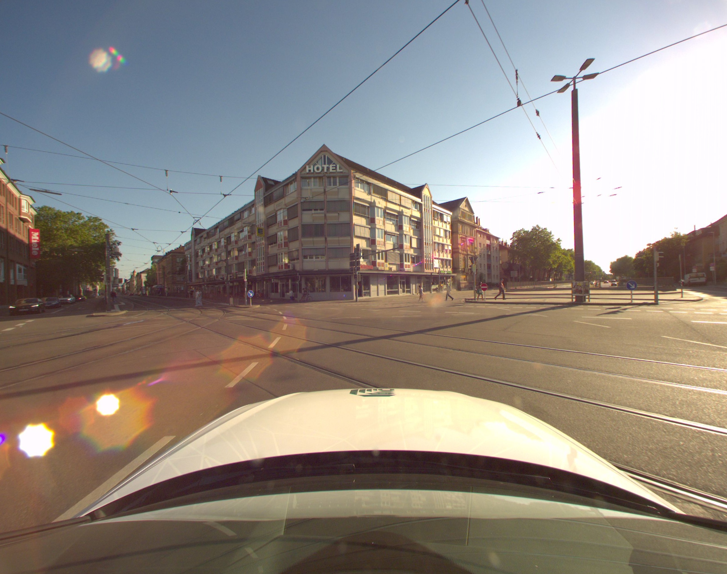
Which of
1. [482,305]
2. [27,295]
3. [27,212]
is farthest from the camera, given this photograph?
[27,295]

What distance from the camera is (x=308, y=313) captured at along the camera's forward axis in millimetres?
16362

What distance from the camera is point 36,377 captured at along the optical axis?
538 centimetres

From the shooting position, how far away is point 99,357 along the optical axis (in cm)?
684

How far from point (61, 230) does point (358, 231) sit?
65.0 m

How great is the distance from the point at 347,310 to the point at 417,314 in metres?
5.66

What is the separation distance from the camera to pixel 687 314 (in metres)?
11.1

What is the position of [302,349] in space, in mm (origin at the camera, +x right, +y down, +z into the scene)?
(-1732, 1672, 7149)

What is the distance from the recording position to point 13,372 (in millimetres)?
5725

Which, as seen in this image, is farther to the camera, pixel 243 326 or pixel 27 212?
pixel 27 212

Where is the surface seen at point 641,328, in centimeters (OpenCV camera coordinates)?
(836, 132, 833)

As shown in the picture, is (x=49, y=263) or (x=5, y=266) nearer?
(x=5, y=266)

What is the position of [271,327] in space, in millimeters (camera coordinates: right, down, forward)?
(-4029, 1719, 11329)

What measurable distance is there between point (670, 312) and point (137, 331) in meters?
22.6

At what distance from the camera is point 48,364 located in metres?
6.23

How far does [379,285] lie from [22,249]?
55.9m

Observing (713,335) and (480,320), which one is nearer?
(713,335)

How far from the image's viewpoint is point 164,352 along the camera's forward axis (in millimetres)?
6995

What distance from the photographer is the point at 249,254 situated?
47.5m

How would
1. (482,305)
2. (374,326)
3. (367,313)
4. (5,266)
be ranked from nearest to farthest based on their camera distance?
(374,326), (367,313), (482,305), (5,266)

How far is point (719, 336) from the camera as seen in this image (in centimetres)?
704

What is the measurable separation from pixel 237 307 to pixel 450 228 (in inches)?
1779

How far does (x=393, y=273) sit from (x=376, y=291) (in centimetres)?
382
